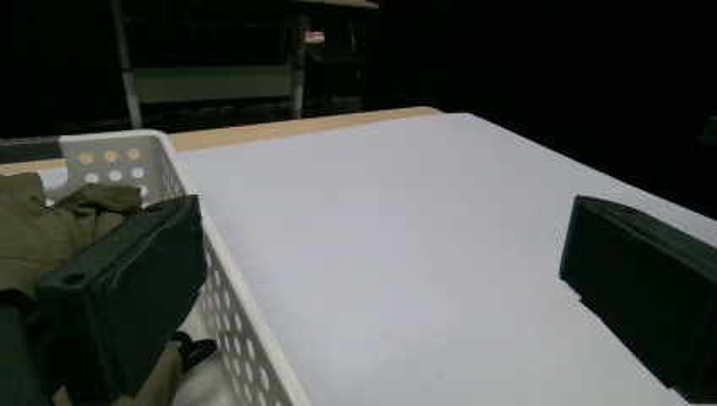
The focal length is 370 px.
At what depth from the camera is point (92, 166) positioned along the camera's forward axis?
259mm

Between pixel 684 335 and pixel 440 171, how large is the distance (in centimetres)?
42.8

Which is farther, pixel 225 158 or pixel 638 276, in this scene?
pixel 225 158

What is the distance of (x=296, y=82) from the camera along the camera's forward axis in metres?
1.80

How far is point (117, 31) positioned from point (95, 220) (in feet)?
4.66

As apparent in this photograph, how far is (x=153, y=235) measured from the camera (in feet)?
0.23

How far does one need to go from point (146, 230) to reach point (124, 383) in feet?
0.09

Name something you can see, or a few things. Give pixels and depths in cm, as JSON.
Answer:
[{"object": "basket", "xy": [222, 293], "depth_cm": 17.7}, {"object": "cloth", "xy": [51, 224], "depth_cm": 19.0}]

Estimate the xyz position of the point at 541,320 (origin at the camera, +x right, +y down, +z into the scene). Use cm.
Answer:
(14.3, 9.1, 28.5)

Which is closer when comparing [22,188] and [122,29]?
[22,188]

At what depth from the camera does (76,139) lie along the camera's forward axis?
9.82 inches

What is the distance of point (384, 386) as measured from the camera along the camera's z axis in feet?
0.72

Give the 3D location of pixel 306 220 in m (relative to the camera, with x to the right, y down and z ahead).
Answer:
(-0.049, 0.016, 0.345)

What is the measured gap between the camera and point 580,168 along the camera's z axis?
0.57m

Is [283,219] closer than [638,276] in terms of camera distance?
No

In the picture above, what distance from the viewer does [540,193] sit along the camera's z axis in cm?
47.4

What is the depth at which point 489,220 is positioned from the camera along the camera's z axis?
0.40 m

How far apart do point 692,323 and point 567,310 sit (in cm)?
27.4
